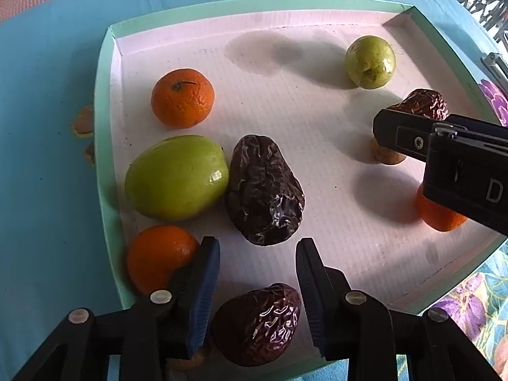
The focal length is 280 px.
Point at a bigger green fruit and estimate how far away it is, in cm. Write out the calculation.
Position in the image: (178, 177)
Edges: (161, 141), (191, 217)
Apparent size = √((191 - 161)² + (217 - 141)²) = 82 px
Physical size ≈ 3.7 cm
Depth = focal length · physical size / apparent size = 280 · 3.7 / 82 = 12.6 cm
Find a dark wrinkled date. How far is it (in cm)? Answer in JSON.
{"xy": [264, 196], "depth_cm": 12.1}
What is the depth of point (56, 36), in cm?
19.0
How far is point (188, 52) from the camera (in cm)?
19.2
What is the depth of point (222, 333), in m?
0.104
